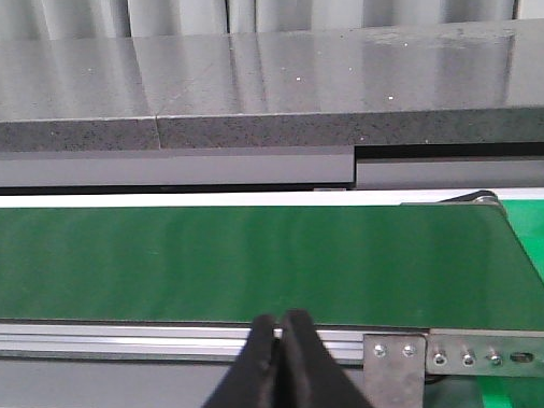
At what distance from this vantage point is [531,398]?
324mm

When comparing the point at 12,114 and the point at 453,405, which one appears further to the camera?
the point at 12,114

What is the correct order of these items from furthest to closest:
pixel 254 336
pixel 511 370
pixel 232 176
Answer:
pixel 232 176
pixel 511 370
pixel 254 336

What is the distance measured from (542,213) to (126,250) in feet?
1.200

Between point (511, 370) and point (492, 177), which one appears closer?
point (511, 370)

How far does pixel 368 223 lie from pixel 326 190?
231 millimetres

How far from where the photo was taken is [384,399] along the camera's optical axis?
0.306 metres

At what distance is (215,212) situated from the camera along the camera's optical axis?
0.431 m

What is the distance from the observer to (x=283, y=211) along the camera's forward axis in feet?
1.396

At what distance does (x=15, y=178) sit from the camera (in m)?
0.667

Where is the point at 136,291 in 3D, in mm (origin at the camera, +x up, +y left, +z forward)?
(-55, 86, 337)

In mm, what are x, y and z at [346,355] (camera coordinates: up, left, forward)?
(-86, -42, 299)

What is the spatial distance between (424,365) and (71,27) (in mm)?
1164

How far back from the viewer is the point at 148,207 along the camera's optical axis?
0.446m

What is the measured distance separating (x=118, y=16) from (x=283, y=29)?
1.188 feet

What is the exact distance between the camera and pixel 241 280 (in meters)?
0.342

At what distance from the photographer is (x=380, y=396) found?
0.305 meters

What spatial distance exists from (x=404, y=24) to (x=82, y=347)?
103.1cm

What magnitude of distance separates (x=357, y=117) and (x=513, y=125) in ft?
0.522

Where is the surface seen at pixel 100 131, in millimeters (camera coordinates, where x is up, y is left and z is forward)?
(82, 196, 609)

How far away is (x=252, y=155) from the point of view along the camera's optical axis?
61.4 cm

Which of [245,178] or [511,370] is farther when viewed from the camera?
[245,178]

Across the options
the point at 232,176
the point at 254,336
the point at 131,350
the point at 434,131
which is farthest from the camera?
the point at 232,176
